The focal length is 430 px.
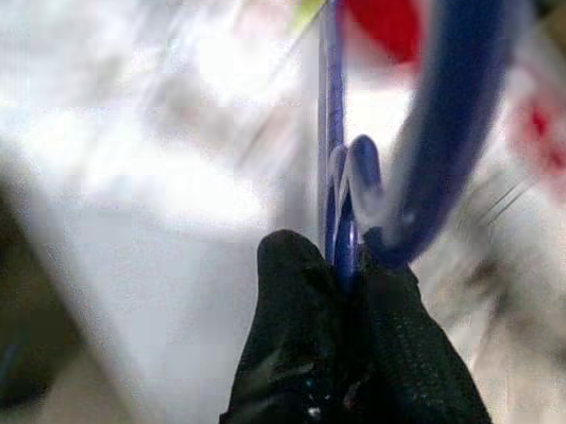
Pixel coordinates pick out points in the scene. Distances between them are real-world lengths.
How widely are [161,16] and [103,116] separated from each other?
3.76 inches

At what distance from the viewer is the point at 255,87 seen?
1.115 feet

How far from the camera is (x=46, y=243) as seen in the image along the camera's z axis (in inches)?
10.62

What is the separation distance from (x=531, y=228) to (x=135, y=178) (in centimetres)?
26.0

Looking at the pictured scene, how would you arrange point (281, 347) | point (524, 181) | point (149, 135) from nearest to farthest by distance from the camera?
point (281, 347) < point (524, 181) < point (149, 135)

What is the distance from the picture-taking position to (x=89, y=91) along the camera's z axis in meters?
0.293

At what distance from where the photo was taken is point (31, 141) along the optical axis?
27.5 centimetres

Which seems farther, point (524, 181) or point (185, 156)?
point (185, 156)

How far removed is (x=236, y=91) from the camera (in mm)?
332

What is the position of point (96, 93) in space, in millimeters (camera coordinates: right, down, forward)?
(-124, -79, 294)

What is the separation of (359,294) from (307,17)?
37.1cm

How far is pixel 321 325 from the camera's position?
0.206 ft

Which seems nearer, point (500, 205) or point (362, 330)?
point (362, 330)

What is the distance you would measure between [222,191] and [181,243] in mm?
47

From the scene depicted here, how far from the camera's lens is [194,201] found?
1.000 feet

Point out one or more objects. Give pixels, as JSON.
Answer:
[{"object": "blue hanger", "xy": [440, 131]}]

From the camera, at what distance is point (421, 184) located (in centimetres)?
7.0

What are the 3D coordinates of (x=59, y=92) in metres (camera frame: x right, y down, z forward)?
(-0.143, -0.077, 0.285)
